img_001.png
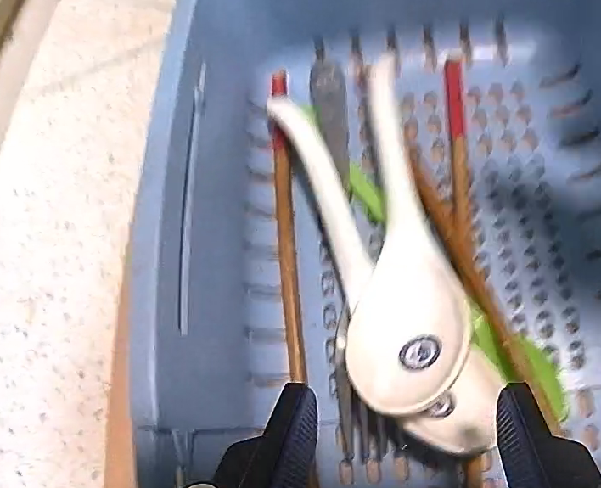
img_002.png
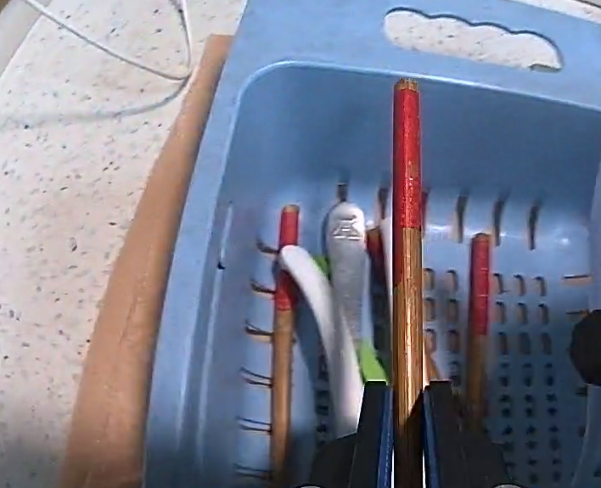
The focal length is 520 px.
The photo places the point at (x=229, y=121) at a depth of 6.3 in.
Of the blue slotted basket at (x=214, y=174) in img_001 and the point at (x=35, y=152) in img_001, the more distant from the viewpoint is the point at (x=35, y=152) in img_001.
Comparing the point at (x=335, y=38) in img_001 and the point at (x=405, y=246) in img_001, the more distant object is the point at (x=335, y=38) in img_001.
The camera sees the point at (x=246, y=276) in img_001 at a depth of 8.1 in.
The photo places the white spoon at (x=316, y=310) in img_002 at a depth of 7.6 in.
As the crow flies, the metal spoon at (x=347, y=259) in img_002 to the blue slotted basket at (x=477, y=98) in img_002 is 3.2 in.
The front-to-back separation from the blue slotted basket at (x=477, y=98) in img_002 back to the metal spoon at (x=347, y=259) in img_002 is 1.3 in.
